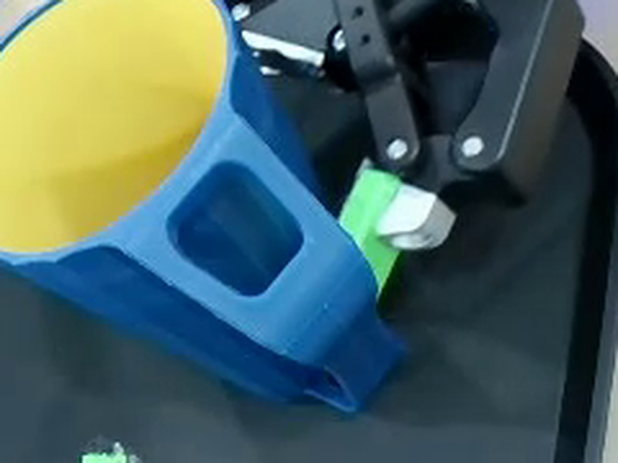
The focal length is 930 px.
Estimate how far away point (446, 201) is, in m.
0.224
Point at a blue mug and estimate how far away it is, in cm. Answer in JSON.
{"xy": [124, 155], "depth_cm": 23.4}
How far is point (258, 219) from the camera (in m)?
0.199
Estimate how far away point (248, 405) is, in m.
0.282
